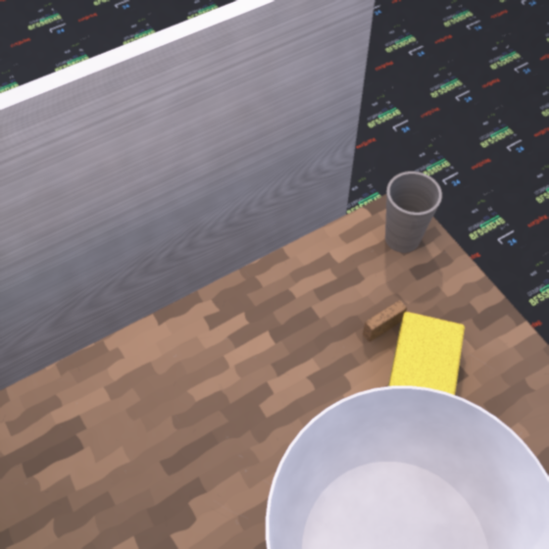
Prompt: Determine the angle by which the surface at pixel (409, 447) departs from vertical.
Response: about 24 degrees

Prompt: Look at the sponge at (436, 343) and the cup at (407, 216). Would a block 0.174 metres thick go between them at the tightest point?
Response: no

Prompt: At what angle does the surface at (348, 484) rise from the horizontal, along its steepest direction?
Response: about 0 degrees

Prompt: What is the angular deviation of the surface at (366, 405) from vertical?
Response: about 5 degrees

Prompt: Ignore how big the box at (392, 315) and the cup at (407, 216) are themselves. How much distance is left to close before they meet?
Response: about 0.086 metres

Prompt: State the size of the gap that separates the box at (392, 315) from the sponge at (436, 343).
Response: about 0.004 metres

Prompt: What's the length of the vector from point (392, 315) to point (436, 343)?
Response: about 0.061 metres

